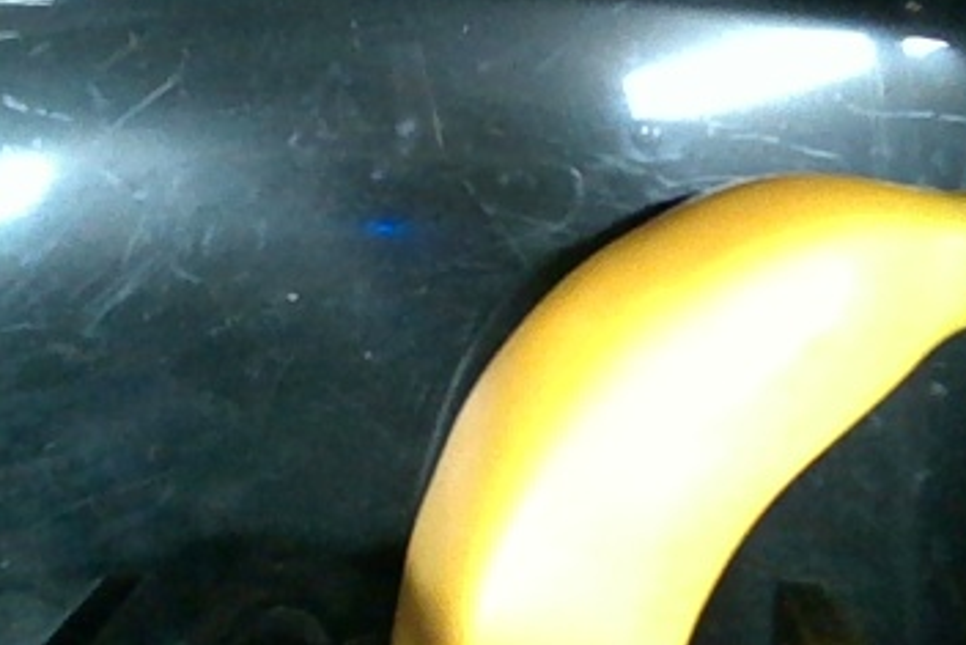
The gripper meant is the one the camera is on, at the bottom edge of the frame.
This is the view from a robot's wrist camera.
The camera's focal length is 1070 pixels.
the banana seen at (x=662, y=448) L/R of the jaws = right
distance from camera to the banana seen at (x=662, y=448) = 127 mm
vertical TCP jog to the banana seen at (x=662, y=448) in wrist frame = 40 mm up
